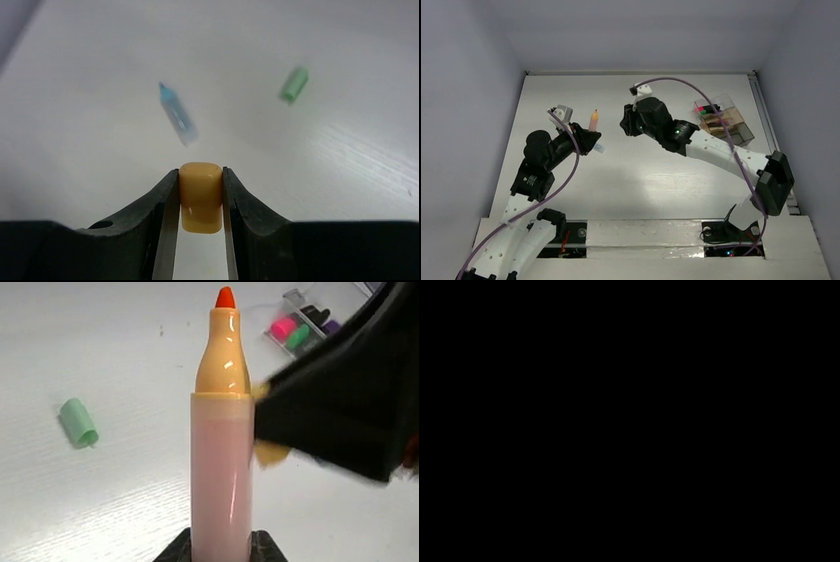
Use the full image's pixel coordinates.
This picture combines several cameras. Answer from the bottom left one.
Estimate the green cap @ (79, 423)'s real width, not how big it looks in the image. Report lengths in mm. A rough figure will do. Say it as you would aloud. twenty-eight millimetres
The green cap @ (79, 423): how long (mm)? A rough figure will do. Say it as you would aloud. forty-six millimetres
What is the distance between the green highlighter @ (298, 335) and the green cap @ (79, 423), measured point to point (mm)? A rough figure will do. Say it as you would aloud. three hundred thirty-four millimetres
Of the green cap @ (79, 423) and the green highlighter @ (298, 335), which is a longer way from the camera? the green highlighter
